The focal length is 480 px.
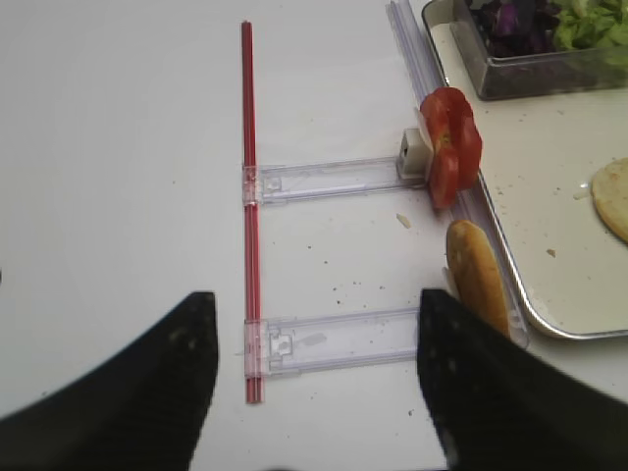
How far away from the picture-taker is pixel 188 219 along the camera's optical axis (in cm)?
39.4

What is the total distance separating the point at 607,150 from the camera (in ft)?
1.349

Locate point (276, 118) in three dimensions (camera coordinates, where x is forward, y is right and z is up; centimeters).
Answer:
(45.3, -3.7, 8.9)

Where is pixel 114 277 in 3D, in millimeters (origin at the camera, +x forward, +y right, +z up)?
(368, -153, -49)

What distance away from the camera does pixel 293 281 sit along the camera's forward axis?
360 millimetres

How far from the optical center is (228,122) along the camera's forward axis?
452 mm

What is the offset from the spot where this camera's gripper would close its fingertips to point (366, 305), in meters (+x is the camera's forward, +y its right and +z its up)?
(0.226, 0.036, -0.039)

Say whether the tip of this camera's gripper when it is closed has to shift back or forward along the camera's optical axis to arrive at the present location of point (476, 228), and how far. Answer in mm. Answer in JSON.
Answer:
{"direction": "forward", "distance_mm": 160}

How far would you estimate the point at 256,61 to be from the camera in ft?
1.632

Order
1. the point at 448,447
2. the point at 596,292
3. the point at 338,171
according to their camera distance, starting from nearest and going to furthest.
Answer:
the point at 448,447
the point at 596,292
the point at 338,171

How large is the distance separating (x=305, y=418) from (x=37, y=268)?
0.775ft

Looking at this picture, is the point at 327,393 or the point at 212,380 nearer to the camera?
the point at 212,380

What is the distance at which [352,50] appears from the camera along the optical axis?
1.641 ft

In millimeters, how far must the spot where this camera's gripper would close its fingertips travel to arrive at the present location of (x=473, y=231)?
180

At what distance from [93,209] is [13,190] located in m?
0.079

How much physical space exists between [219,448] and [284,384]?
0.054 meters

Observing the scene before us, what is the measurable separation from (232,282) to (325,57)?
26.2cm

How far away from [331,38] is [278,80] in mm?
82

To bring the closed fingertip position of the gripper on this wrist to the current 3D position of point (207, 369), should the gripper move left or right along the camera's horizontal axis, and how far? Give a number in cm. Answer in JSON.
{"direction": "left", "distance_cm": 2.3}

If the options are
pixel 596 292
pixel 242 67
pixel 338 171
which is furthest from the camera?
pixel 242 67

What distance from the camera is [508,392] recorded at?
0.072 m

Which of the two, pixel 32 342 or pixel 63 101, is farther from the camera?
pixel 63 101

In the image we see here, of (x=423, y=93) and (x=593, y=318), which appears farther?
(x=423, y=93)

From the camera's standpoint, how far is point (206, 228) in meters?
0.389

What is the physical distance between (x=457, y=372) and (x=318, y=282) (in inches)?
10.89

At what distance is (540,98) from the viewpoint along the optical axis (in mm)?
448

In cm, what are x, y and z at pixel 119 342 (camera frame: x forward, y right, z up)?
(34.0, -13.8, -9.1)
